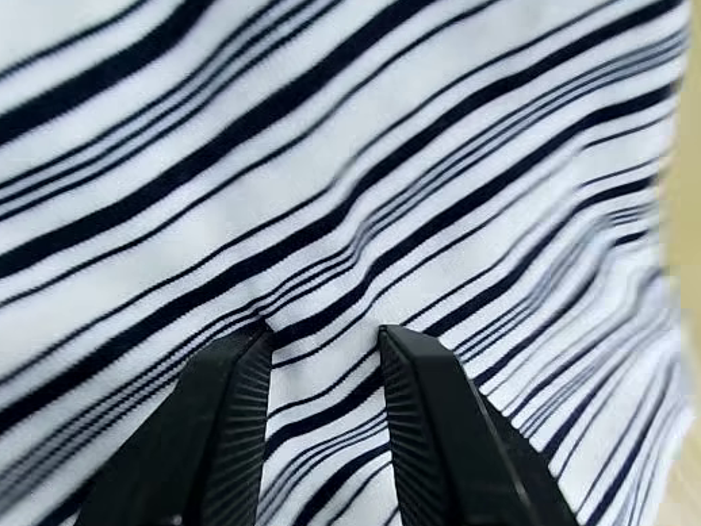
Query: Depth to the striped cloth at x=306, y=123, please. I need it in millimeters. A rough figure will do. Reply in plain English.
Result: The striped cloth at x=306, y=123 sits 94 millimetres from the camera.
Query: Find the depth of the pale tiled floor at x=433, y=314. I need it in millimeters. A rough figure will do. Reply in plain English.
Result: The camera can't see the pale tiled floor from here.
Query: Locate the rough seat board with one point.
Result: The camera can't see the rough seat board from here.
